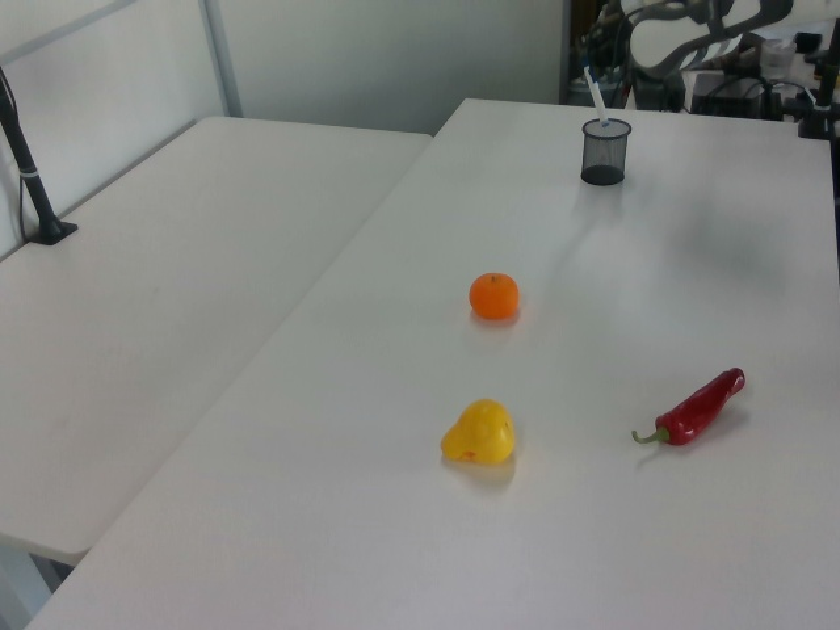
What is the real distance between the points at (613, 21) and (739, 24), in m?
0.307
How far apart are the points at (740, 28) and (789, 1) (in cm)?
6.6
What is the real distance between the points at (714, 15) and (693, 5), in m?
0.037
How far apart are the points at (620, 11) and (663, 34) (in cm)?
19.9
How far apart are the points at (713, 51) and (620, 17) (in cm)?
18.9
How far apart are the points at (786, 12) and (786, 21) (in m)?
0.018
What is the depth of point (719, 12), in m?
1.052
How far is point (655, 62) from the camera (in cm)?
115.1
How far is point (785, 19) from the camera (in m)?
1.009
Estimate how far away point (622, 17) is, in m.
1.293
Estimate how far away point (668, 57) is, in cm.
113.5
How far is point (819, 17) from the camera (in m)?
1.003
